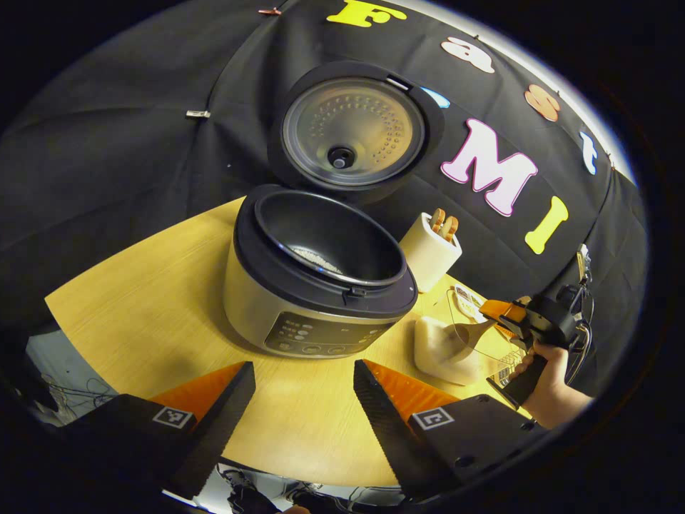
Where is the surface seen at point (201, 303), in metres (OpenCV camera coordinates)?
(-0.199, 0.077, 0.274)

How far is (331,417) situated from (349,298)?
0.614ft

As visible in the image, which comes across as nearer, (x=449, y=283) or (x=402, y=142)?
(x=402, y=142)

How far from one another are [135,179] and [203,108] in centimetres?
38.5

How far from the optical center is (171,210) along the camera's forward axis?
71.5 cm

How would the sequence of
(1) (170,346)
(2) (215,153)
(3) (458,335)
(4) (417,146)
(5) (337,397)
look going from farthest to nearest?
(2) (215,153) > (3) (458,335) > (4) (417,146) > (5) (337,397) > (1) (170,346)

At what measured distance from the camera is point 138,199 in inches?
20.96

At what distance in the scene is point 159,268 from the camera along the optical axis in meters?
0.28

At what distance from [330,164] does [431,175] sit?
0.53 meters

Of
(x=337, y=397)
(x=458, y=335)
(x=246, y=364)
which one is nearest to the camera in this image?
(x=246, y=364)

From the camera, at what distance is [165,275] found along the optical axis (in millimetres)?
276

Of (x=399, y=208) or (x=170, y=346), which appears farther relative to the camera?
(x=399, y=208)

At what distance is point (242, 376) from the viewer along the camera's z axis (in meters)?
0.11

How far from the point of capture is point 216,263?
1.151ft

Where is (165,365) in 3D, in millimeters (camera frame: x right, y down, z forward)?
(-198, 146, 175)

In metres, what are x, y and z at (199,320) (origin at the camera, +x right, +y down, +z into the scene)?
(-0.190, 0.099, 0.253)

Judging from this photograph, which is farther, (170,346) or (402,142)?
(402,142)

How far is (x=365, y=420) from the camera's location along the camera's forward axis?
23.5 cm

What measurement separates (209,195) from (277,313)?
32.24 inches

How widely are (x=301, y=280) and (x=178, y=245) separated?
297 millimetres

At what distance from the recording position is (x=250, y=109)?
1.999 feet

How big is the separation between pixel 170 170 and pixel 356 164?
72.5 centimetres

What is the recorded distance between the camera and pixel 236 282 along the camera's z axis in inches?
7.88
